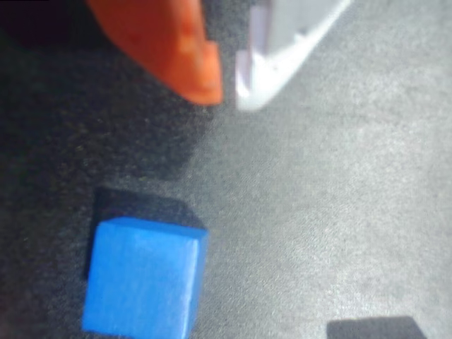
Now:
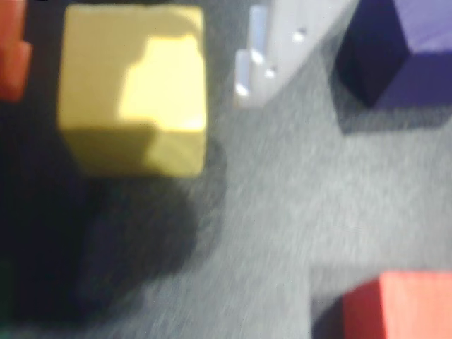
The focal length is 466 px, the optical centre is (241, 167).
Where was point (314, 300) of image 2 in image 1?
out of view
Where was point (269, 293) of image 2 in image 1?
out of view
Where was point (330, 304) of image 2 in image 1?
out of view
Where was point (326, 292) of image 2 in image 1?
out of view
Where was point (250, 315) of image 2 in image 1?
out of view
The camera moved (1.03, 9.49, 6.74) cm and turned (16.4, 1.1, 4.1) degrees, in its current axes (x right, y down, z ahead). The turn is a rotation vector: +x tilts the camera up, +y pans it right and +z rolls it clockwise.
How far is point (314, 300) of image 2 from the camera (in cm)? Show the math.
Match in image 1: out of view, so can't triangulate
Depth by eye ≈ 8.8 cm
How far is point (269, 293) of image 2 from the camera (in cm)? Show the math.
Match in image 1: out of view, so can't triangulate
Depth by eye ≈ 8.8 cm
